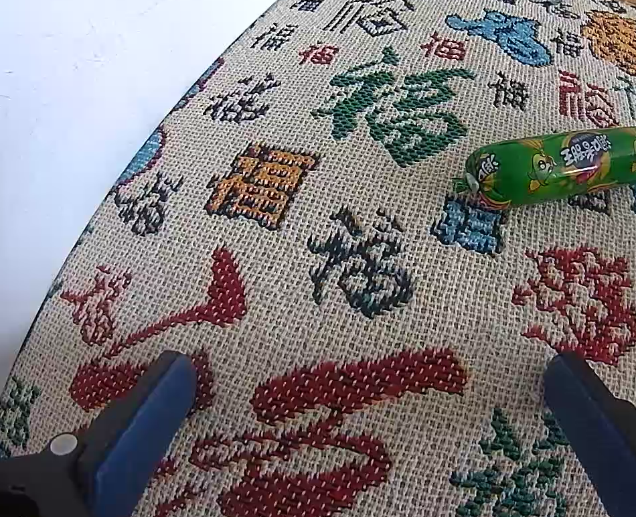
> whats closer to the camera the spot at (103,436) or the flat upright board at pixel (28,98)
spot at (103,436)
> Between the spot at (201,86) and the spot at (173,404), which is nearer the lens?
spot at (173,404)
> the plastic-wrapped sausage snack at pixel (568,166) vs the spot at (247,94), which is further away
spot at (247,94)
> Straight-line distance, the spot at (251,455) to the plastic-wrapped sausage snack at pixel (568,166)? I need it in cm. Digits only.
12.9
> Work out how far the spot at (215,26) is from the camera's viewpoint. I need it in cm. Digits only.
17.6
